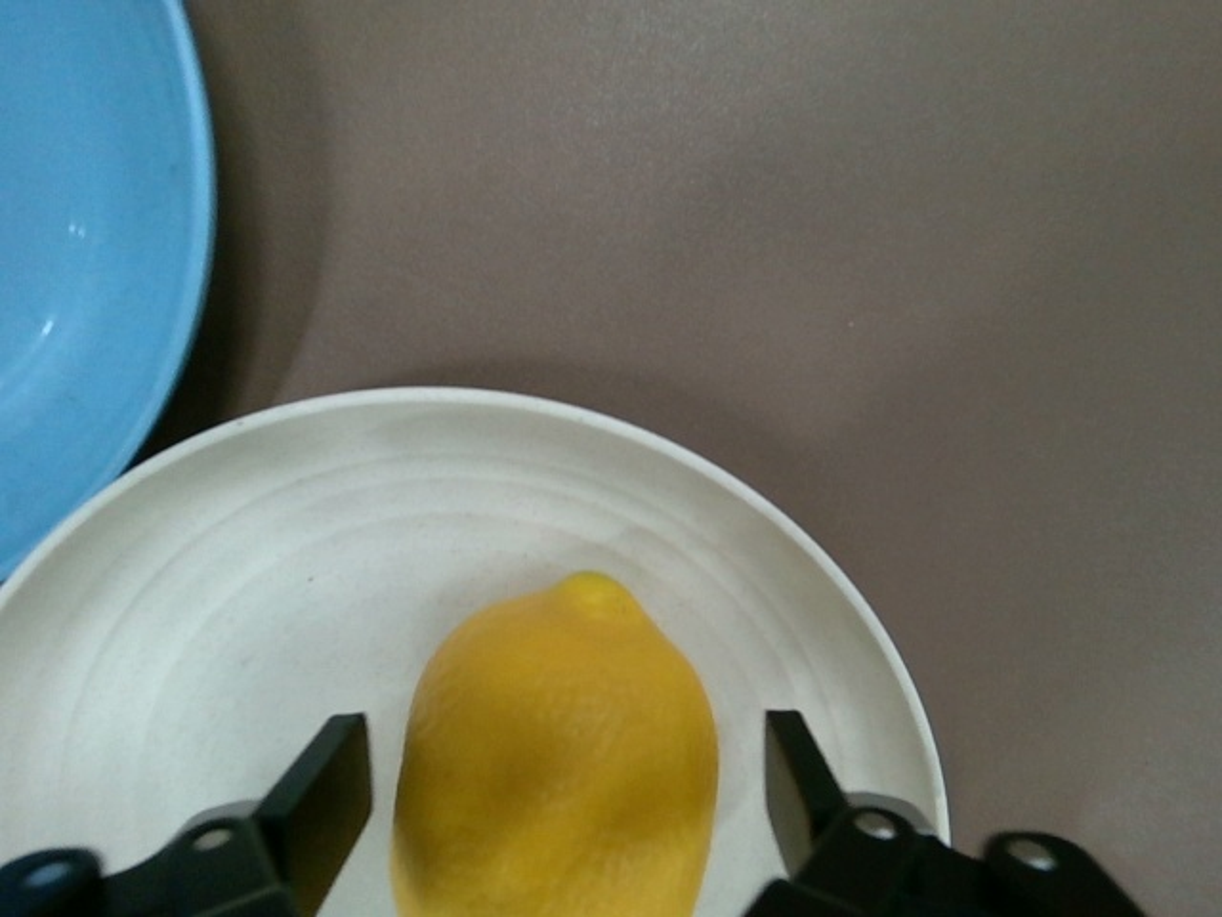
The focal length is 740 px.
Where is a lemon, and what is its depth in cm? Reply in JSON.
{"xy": [558, 753], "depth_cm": 12.7}
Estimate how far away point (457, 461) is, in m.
0.16
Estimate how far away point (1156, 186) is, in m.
0.17
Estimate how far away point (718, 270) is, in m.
0.17
